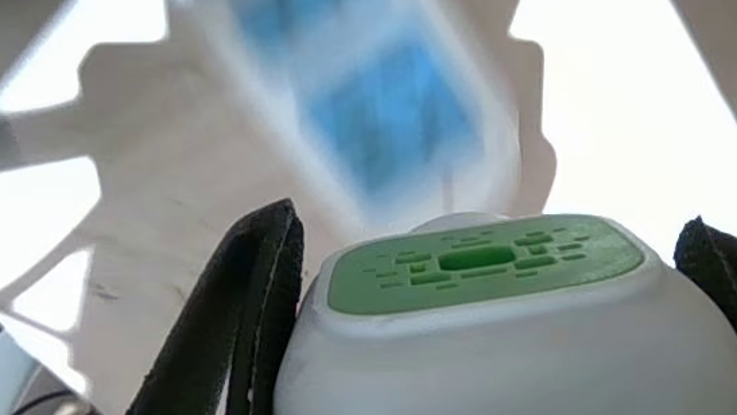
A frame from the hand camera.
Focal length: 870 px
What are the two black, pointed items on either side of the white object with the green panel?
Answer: They are the fingers of a gripper.
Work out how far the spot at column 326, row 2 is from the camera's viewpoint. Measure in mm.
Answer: The photo places the spot at column 326, row 2 at a depth of 216 millimetres.
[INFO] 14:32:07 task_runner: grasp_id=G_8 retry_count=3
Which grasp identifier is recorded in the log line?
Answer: G_8
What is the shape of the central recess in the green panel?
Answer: The central recess is an elongated oval.
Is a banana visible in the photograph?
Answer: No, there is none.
